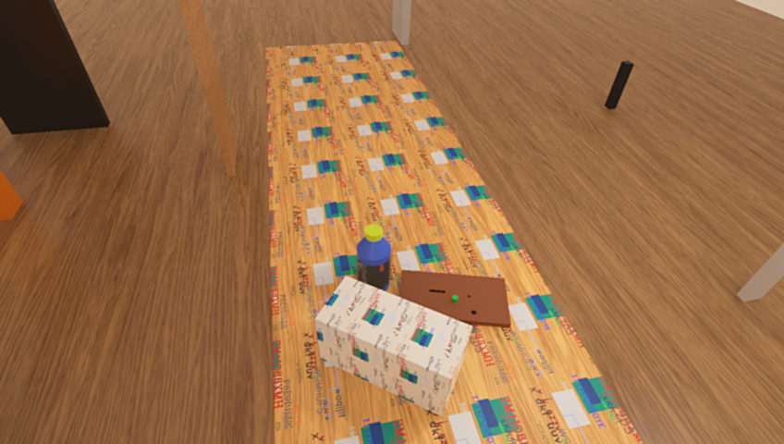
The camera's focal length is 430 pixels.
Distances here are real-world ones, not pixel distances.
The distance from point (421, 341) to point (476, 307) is 21 cm.
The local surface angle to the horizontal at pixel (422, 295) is 0°.
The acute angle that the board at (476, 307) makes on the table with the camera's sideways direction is 5°.
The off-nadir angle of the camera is 47°.
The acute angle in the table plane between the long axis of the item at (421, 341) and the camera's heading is 66°.
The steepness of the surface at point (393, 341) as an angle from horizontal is 0°.
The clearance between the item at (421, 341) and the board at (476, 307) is 4 cm.
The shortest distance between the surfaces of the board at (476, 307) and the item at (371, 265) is 2 cm.
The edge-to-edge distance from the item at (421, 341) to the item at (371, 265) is 6 cm.
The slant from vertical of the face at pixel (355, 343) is 0°.
